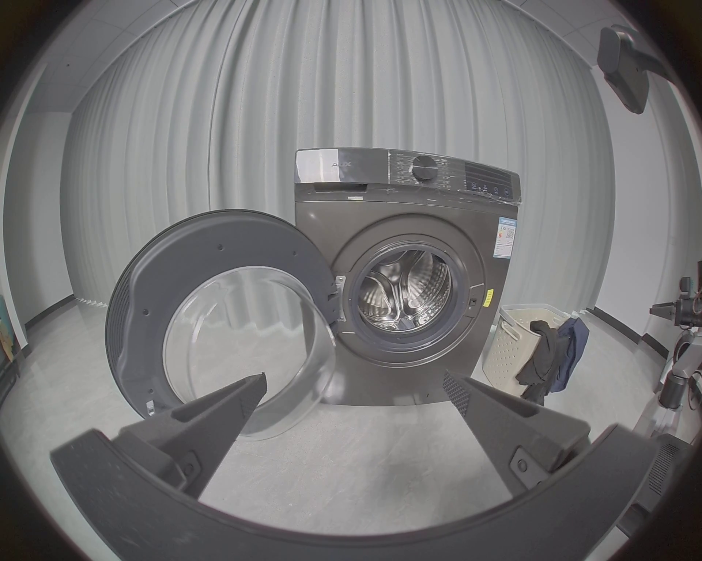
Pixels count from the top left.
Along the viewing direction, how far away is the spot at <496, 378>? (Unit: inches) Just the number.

26.1

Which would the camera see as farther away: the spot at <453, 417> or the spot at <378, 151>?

spot at <453, 417>

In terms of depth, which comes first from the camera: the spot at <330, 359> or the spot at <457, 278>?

spot at <330, 359>

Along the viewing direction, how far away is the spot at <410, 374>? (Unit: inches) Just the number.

22.7

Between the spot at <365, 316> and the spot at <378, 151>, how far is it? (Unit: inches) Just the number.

18.4

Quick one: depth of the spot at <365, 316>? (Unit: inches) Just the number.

23.8

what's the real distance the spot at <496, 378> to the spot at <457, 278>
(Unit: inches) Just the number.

24.2

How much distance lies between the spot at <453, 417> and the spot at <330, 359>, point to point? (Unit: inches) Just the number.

24.6

